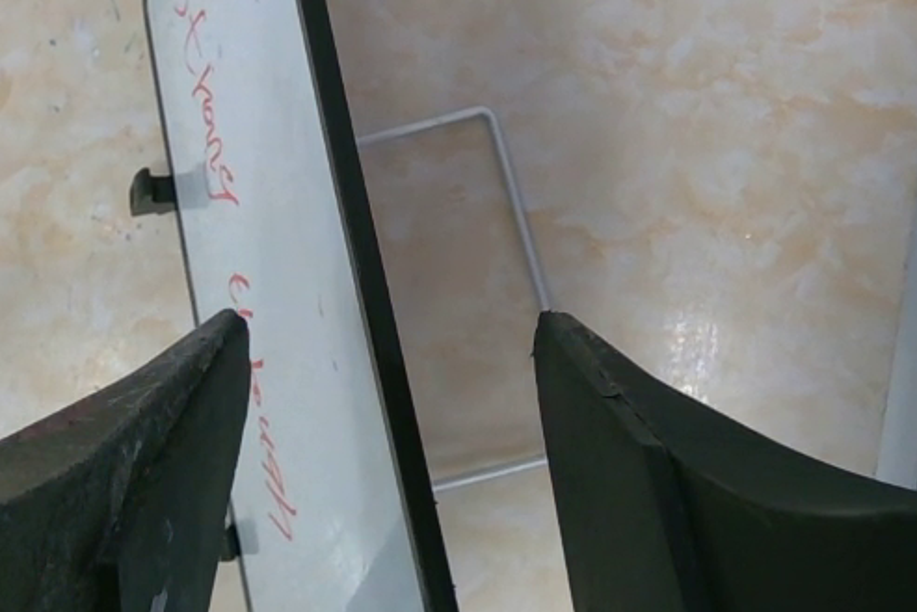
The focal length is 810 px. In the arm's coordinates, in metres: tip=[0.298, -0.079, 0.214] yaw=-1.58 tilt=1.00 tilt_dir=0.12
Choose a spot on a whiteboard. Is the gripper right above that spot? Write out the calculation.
Whiteboard: at (332, 495)
Going straight down, the gripper lands at: (407, 327)
Gap right in the picture ~ -0.028 m
Gap up in the picture ~ -0.042 m
Picture right, in the arm's axes = (cos(yaw), sin(yaw)) = (cos(-1.58), sin(-1.58)) = (-0.009, -1.000)
Picture up, in the arm's axes = (-sin(yaw), cos(yaw)) = (1.000, -0.009)
Move = gap right * picture right + gap up * picture up = -0.028 * (-0.009, -1.000) + (-0.042) * (1.000, -0.009) = (-0.042, 0.028) m
Target = tip + move = (0.298, -0.079) + (-0.042, 0.028) = (0.256, -0.051) m
Length of the move = sqrt((-0.042)**2 + 0.028**2) = 0.050 m
Lined up (within 0.02 m)? 0.050 >= 0.02, so no
